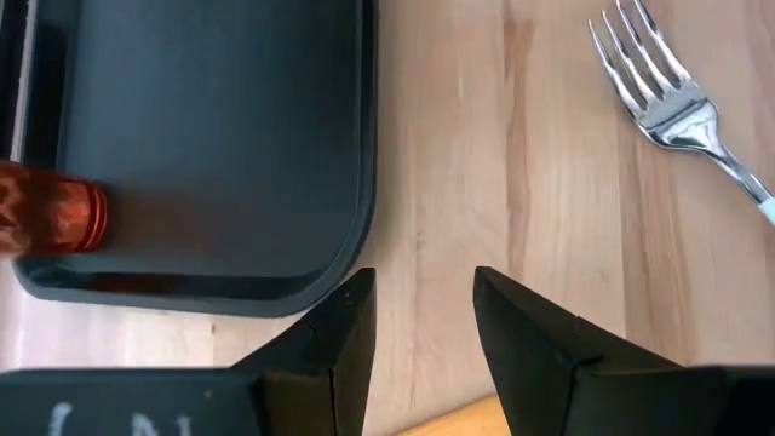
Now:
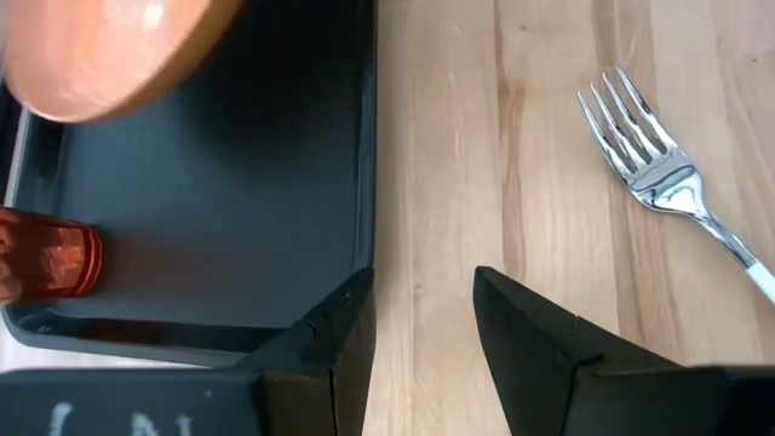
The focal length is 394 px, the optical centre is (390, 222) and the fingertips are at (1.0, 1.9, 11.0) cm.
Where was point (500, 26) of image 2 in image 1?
out of view
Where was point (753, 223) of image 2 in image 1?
[769, 158]
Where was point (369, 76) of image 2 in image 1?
[370, 18]
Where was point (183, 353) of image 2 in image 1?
[190, 302]
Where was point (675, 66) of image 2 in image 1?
out of view
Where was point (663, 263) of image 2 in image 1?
[671, 202]
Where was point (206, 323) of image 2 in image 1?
[212, 275]
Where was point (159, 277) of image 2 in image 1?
[163, 231]
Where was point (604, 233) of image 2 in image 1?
[612, 173]
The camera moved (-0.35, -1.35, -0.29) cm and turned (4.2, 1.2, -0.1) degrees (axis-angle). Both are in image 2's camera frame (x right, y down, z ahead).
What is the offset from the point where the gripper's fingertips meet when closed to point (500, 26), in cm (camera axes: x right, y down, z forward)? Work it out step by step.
Same point in image 1: out of view, so can't triangulate
Estimated depth ~ 21.3 cm
Right of the camera = (x - centre x) * depth / focal length = (500 - 390) * 21.3 / 394 = 5.9 cm
Down from the camera = (y - centre y) * depth / focal length = (26 - 222) * 21.3 / 394 = -10.6 cm
From the fingertips = (right, down, depth) - fingertips = (5.9, -10.6, 21.3) - (1.0, 1.9, 11.0) = (4.9, -12.5, 10.3) cm
Between the fingers? no
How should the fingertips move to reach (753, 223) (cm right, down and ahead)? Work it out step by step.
Same point in image 1: (769, 158)
Lens distortion: small
With the camera's turn undone = (769, 158) rotated by (-4.2, -1.2, 0.1) degrees = (750, 189)
Shift in y = 189 - 223 = -34 px
Pixels from centre = 189 - 222 = -33 px
Depth = (focal length * move down - pixels from centre * move ahead) / shift = (394 * (-1.35) - (-33) * (-0.29)) / (-34) = (-531.9 - 9.57) / (-34) = -541.47 / (-34) = 15.9 cm
Right of the camera ~ 14.9 cm
Down from the camera ~ 0.0 cm
From the fingertips = (right, down, depth) - fingertips = (14.9, 0.0, 15.9) - (1.0, 1.9, 11.0) = (13.9, -1.9, 4.9) cm
Between the fingers? no
